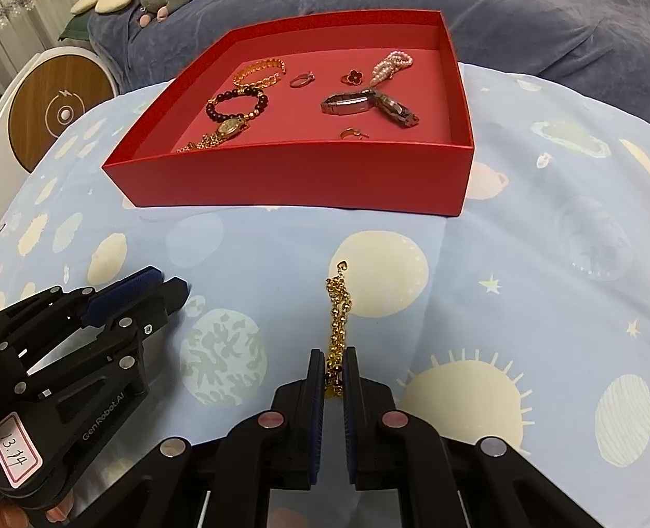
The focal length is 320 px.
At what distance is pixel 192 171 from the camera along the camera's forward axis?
17.8cm

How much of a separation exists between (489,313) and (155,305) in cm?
16.6

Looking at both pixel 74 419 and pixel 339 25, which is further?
pixel 339 25

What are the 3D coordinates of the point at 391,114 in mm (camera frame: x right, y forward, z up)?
(47, 209, 108)

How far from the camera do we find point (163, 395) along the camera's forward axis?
146mm

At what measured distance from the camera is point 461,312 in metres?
0.141

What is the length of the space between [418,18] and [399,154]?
0.238 m

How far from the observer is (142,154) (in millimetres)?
224

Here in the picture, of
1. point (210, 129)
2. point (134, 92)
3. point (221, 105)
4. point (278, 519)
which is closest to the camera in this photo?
point (278, 519)

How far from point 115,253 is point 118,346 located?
0.130 m

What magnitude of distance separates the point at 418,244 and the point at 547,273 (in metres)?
0.074

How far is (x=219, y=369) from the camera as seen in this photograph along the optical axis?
149 millimetres

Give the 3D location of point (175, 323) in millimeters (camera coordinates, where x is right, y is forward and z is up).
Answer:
(-86, 167, -33)

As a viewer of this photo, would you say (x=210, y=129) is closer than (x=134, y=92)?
Yes

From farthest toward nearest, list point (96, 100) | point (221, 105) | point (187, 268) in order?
point (96, 100)
point (221, 105)
point (187, 268)

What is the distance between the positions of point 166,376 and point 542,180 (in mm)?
252

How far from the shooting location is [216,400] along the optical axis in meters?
0.141

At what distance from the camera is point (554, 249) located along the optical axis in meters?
0.144

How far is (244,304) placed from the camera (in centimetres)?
16.5

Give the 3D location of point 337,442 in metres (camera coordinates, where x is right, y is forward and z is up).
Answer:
(0.005, 0.122, -0.076)

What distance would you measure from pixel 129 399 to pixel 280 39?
1.218 ft

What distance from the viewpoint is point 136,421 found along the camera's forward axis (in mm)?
140

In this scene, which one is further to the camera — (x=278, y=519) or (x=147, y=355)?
(x=147, y=355)
